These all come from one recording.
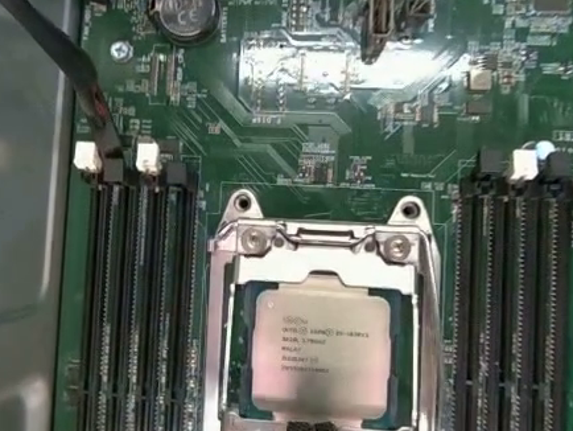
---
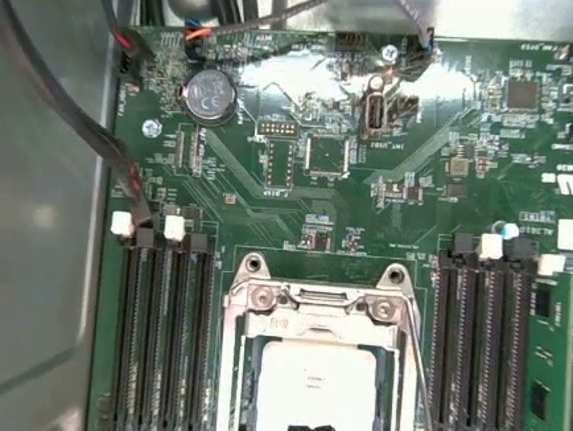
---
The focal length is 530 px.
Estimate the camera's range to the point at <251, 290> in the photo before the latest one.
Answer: 6.7 in.
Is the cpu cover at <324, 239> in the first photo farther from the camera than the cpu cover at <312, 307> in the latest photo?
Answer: No.
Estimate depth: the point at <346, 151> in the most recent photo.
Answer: 8.3 in.
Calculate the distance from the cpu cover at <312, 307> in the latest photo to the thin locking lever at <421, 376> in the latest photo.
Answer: 1.9 in.
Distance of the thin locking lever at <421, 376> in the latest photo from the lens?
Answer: 8.0 in.
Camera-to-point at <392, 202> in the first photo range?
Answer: 7.0 in.
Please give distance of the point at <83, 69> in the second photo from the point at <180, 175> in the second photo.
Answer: 2.2 in.
